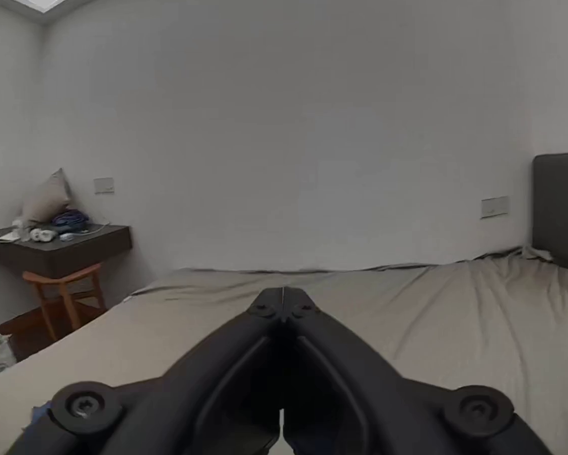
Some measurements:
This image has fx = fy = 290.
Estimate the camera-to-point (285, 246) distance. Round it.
5 ft

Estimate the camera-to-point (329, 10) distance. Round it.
4 ft

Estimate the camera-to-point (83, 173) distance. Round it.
5 ft

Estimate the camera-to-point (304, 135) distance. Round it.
4 ft

